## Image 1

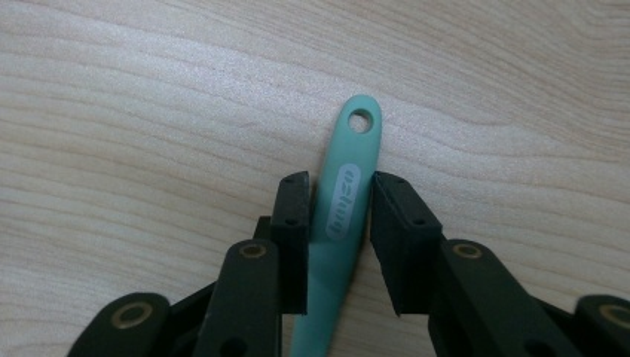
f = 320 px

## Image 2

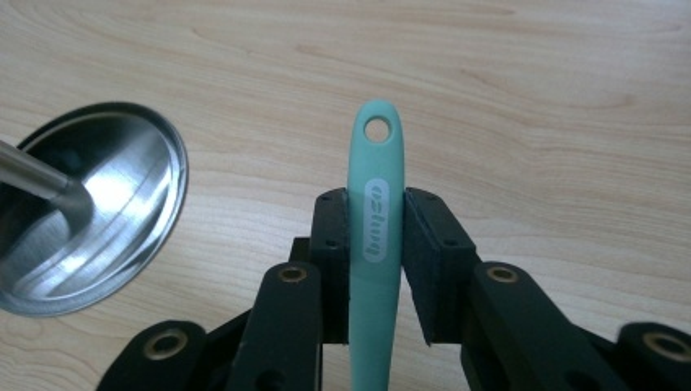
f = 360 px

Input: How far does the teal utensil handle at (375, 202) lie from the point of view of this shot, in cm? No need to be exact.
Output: It's roughly 10 cm from the lens.
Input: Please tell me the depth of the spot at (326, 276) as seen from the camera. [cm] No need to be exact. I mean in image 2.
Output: Around 8 cm.
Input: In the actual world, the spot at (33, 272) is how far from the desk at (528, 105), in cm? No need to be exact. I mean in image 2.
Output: approx 31 cm
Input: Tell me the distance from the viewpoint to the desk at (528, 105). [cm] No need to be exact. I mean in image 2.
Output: It's 21 cm away.
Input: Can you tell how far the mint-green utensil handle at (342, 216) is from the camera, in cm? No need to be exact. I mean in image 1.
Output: Estimated at 9 cm.
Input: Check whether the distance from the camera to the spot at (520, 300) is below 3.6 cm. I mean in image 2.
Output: no
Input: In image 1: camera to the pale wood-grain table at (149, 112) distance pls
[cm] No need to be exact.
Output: About 11 cm.
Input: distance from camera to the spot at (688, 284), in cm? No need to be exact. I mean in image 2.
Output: Looks like 17 cm.
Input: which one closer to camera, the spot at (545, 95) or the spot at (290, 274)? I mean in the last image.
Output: The spot at (290, 274), by the look of it.
